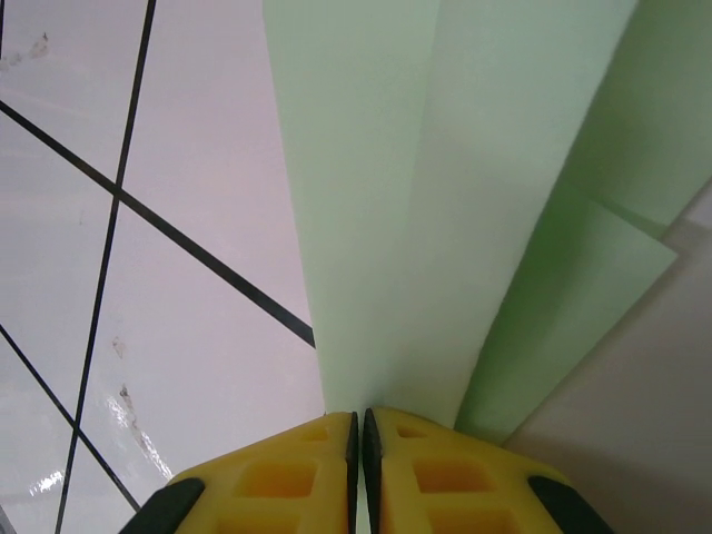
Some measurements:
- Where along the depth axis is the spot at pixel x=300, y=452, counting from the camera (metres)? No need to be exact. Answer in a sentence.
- The spot at pixel x=300, y=452 sits 0.07 m from the camera.
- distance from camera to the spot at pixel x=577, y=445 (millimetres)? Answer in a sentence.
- The camera is separated from the spot at pixel x=577, y=445 by 72 mm.
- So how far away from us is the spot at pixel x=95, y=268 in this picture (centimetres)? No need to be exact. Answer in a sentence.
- Looking through the camera, the spot at pixel x=95, y=268 is about 15 cm away.
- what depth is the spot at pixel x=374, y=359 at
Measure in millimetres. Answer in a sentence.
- From the lens, the spot at pixel x=374, y=359 is about 91 mm away.
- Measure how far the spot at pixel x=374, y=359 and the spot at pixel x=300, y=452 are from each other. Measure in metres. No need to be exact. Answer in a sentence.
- The distance separating the spot at pixel x=374, y=359 and the spot at pixel x=300, y=452 is roughly 0.03 m.
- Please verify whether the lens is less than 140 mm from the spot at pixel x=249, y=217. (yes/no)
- yes
